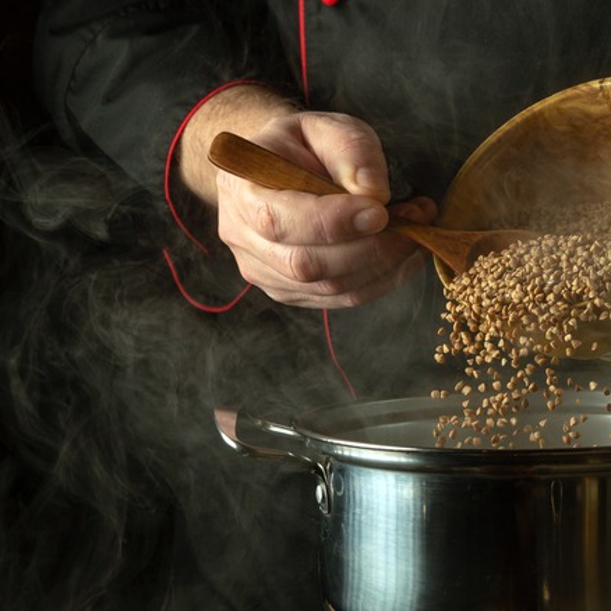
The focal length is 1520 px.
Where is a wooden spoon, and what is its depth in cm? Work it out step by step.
Pixel: (318, 184)
Endpoints: (209, 148), (533, 237)
Apparent size = sqrt((533 - 209)^2 + (237 - 148)^2) = 336 px
Actual size: about 18.0 cm
Depth = focal length * actual size / apparent size = 1520 * 18.0 / 336 = 81.4 cm
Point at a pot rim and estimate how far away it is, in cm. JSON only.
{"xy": [537, 458], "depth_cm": 67.3}
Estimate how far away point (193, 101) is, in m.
0.956
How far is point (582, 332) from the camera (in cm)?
76.9
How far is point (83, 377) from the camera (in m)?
1.270
